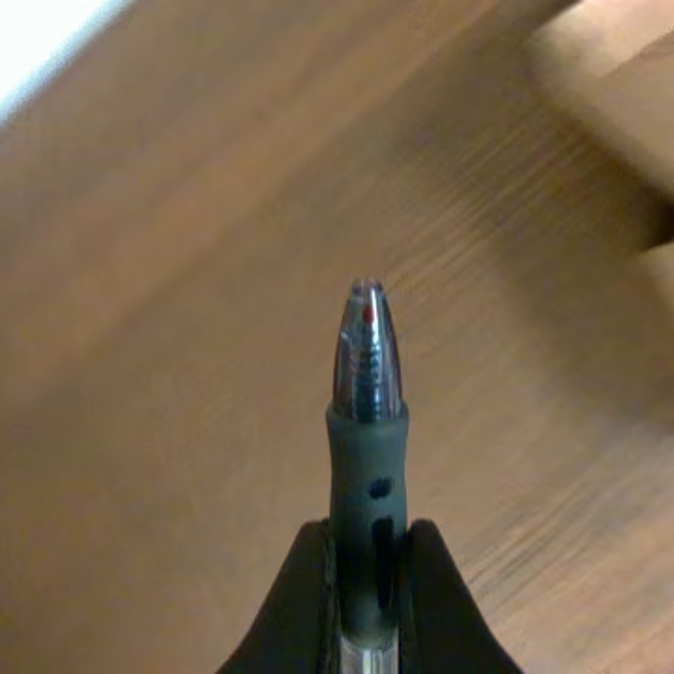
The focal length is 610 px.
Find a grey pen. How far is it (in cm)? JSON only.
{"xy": [367, 410], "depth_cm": 8.3}
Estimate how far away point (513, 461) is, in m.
0.352
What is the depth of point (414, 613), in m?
0.069
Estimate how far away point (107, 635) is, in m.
0.383
